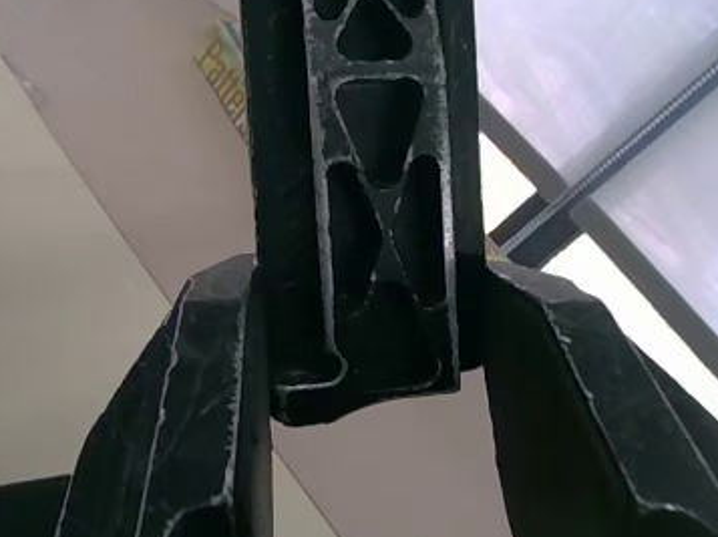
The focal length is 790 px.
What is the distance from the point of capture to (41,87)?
40.3 centimetres

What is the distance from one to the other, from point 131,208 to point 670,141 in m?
0.623

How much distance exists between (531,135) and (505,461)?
2.720 ft

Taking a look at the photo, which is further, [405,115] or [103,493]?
[405,115]

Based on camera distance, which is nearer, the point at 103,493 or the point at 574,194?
the point at 103,493

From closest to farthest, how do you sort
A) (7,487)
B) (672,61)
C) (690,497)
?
(690,497) < (7,487) < (672,61)

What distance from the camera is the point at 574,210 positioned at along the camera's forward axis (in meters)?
0.882

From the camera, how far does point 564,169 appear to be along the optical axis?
878mm

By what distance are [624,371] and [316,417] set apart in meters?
0.037

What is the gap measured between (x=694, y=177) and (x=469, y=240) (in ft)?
2.643

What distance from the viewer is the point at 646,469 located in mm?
65

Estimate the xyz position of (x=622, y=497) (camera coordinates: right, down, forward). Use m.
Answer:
(0.020, 0.018, 0.064)

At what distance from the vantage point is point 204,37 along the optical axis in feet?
1.903

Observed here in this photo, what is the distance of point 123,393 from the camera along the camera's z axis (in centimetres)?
7.2

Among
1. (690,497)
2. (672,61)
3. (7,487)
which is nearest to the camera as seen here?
(690,497)

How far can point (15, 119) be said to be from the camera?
0.373 m

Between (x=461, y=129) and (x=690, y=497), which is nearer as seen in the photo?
(x=690, y=497)

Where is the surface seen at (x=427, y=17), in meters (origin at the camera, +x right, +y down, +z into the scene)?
(0.008, -0.029, 0.090)

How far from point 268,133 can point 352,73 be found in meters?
0.012

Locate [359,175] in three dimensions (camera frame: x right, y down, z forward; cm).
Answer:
(0.0, -1.1, 9.1)

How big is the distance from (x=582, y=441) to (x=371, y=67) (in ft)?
0.151

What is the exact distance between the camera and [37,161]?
366mm

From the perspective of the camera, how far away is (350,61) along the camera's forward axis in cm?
8.9
